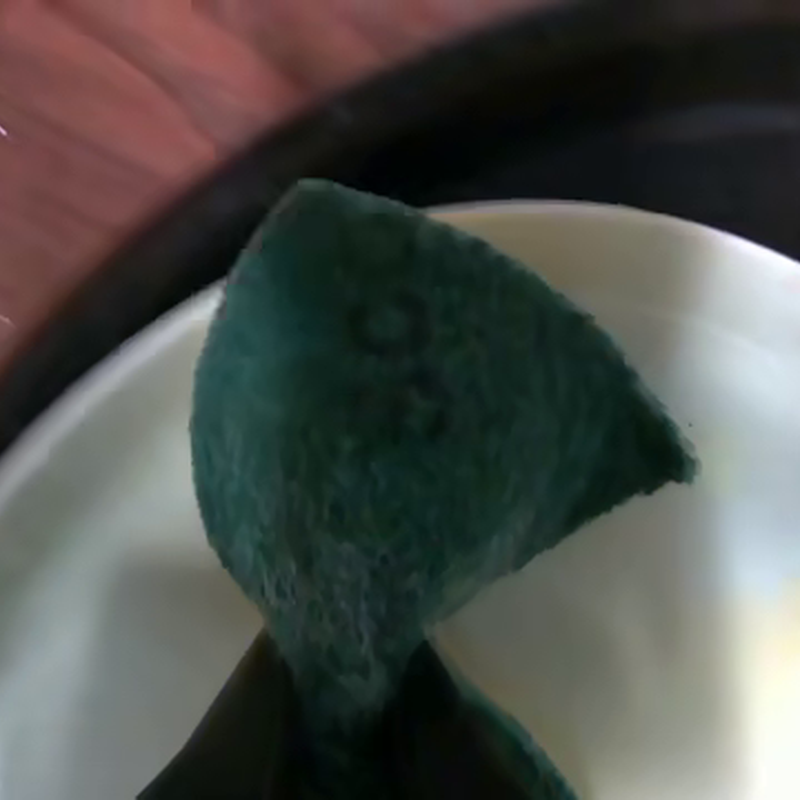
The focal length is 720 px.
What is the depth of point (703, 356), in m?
0.120
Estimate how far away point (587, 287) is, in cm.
11.4
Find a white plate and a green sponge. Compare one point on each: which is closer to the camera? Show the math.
White plate: at (730, 654), depth ≈ 11.9 cm
Green sponge: at (430, 423), depth ≈ 7.3 cm
Comparison: 7.3 < 11.9
Answer: green sponge
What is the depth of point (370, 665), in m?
0.072
